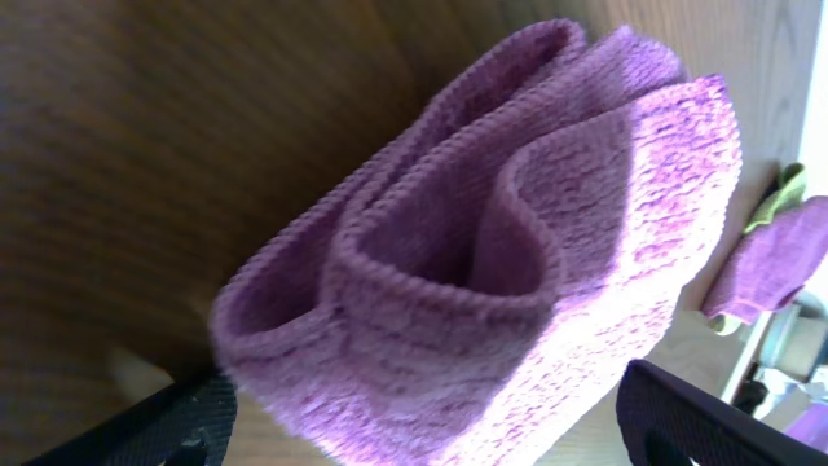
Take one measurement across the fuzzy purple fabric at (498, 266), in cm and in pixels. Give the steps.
Physical size ≈ 12.7 cm
Edges: (304, 437), (714, 76)
Size in the image = √((714 - 304)² + (437 - 76)²) = 546 px
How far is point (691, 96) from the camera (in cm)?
9.9
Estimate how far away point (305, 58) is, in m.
0.09
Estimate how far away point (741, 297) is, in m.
0.50
